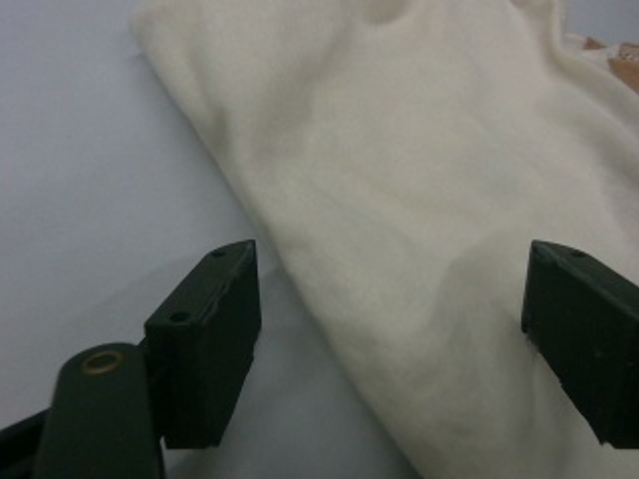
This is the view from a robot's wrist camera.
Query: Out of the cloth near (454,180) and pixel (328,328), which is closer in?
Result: Pretty sure it's pixel (328,328).
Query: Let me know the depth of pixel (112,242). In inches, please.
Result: Approximately 4.4in.
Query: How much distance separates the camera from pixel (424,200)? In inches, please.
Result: It's about 4.4in away.
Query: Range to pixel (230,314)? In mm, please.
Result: Estimated at 75mm.
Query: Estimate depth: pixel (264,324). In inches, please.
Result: That's 4.3in.
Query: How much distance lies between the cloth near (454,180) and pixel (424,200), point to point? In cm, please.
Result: roughly 1.2cm
